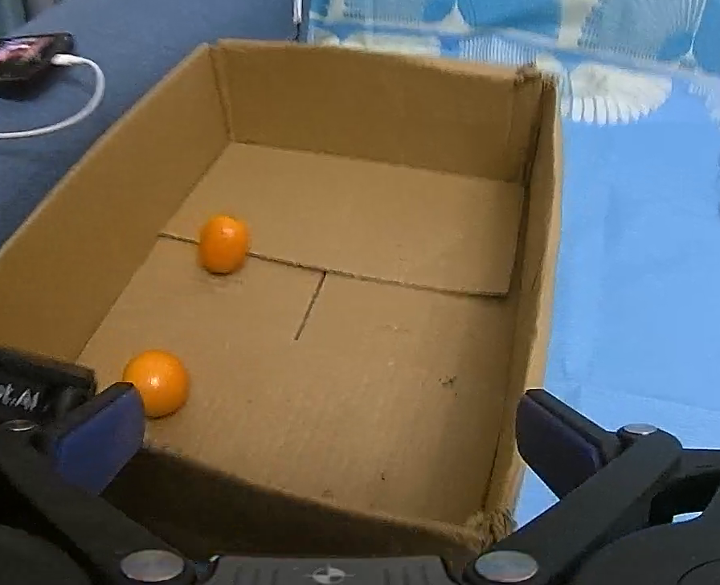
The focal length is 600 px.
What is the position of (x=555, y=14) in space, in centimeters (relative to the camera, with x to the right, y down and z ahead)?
(24.0, -33.0, 64.2)

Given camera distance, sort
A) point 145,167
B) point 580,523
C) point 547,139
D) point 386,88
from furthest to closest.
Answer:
point 386,88 → point 145,167 → point 547,139 → point 580,523

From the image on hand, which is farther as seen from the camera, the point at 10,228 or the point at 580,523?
the point at 10,228

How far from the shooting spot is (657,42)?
0.618 m

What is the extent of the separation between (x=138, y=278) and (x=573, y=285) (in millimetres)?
327

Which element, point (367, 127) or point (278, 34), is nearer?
point (367, 127)

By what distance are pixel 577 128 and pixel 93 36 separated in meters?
0.475

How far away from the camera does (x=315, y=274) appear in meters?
0.423

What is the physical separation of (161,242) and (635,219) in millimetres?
396

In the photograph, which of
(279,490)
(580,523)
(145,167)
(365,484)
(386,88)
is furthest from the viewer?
(386,88)

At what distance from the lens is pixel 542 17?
0.650 m

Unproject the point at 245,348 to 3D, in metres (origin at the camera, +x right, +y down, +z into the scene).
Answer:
(-0.073, 0.036, 0.380)

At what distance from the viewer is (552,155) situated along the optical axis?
341 millimetres

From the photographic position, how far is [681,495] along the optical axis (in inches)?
3.20

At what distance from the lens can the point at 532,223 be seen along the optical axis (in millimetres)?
392

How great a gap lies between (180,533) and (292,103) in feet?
1.153

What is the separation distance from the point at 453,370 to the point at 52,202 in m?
0.264

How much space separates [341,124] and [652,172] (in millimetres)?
303

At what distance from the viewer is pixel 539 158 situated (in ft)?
1.352

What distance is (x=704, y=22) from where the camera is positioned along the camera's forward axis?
58.3 centimetres

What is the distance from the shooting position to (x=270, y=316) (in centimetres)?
39.8

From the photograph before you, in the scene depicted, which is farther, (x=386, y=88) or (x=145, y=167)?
(x=386, y=88)

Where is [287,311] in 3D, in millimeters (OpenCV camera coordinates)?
(-49, 13, 401)
